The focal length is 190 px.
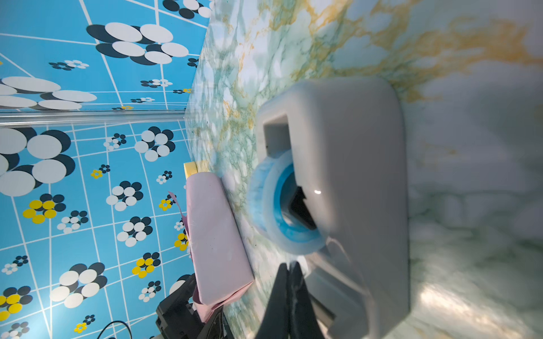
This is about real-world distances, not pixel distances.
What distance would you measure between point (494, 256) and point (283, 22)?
173 mm

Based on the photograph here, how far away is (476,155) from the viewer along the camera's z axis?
67 mm

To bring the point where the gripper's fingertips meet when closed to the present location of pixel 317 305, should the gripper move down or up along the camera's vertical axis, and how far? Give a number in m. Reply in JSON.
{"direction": "down", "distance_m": 0.017}

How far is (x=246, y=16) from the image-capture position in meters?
0.195

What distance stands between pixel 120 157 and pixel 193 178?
2.087 feet

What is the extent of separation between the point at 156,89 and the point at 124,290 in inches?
29.19

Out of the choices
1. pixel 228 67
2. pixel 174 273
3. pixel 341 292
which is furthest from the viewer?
pixel 174 273

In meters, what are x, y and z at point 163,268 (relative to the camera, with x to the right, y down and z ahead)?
(-0.537, 0.422, 0.820)

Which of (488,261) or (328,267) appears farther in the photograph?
(328,267)

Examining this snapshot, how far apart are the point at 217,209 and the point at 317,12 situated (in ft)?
1.030

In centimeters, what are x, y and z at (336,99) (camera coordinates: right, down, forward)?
(1.8, -2.2, 7.0)

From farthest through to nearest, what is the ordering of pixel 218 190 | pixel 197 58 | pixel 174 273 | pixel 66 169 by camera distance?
pixel 174 273 → pixel 66 169 → pixel 197 58 → pixel 218 190

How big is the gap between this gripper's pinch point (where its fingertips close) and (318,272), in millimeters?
24

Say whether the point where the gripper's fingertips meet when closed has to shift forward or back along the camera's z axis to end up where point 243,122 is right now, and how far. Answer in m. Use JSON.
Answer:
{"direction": "forward", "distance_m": 0.150}

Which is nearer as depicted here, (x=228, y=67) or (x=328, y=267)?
(x=328, y=267)

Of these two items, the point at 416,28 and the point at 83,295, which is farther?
the point at 83,295

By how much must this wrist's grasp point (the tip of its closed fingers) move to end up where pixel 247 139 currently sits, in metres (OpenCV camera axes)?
(-0.048, -0.081, 0.148)

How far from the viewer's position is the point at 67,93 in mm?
558

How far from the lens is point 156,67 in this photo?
49.8 centimetres

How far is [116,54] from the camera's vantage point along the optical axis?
1.399 feet

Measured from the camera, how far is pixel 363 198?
7.5 cm

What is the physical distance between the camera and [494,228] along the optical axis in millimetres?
66

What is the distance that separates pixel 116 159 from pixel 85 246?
1.024 ft

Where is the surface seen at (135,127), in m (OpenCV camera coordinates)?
(-0.630, -0.144, 0.783)

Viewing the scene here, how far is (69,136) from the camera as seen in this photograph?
0.683 meters

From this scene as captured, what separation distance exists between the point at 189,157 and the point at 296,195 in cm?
93.3

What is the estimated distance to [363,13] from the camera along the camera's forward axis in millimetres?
93
